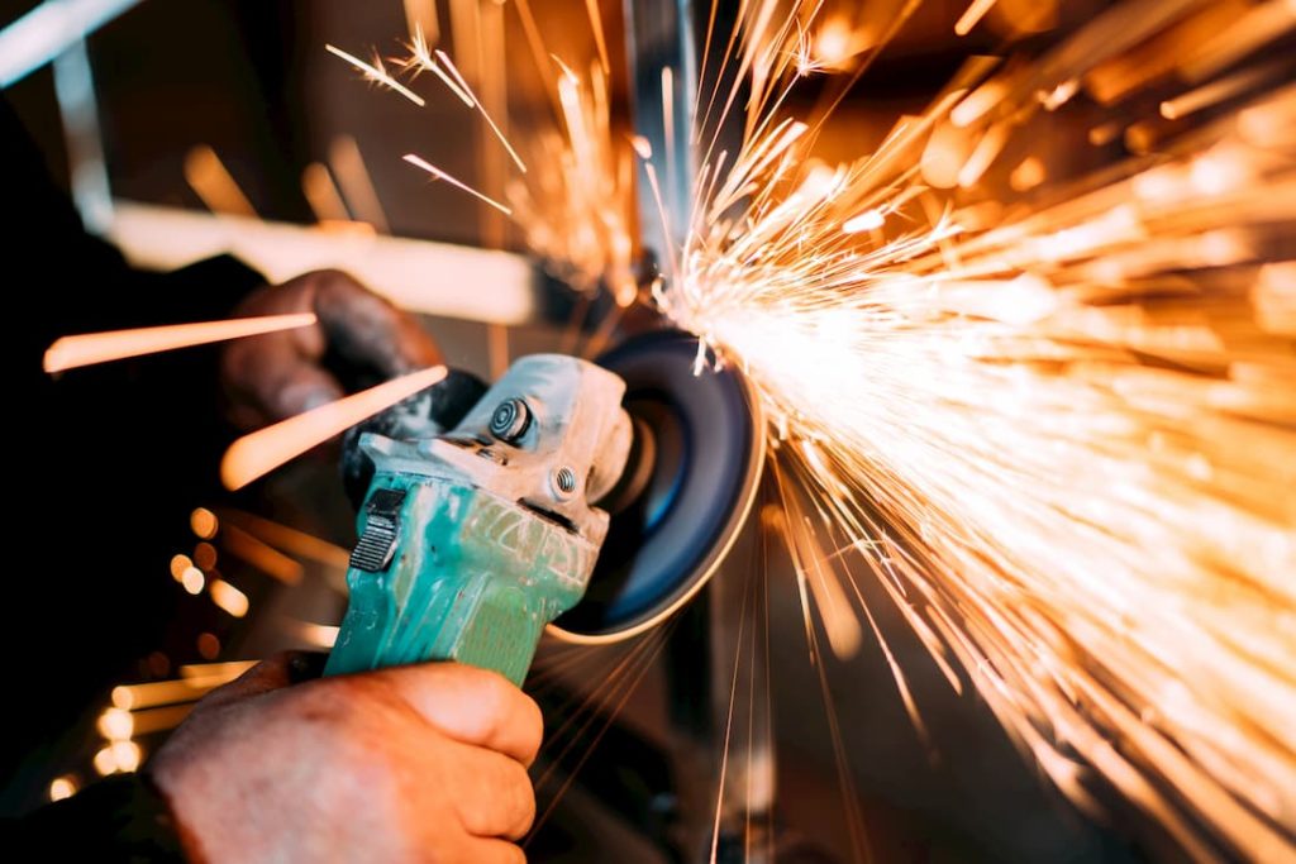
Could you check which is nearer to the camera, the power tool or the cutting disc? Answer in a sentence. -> For the power tool versus the cutting disc, closer to the camera is the power tool.
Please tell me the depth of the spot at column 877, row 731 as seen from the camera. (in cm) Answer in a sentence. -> Looking through the camera, the spot at column 877, row 731 is about 50.9 centimetres away.
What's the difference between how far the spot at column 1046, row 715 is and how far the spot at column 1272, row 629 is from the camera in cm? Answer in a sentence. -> Relative to the camera, the spot at column 1046, row 715 is deeper than the spot at column 1272, row 629 by 7.8 centimetres.
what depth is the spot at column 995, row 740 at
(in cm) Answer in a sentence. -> From the viewpoint of this photo, the spot at column 995, row 740 is 47.7 centimetres away.
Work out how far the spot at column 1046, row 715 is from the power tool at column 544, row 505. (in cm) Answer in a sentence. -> The straight-line distance between the spot at column 1046, row 715 and the power tool at column 544, row 505 is 33.1 centimetres.
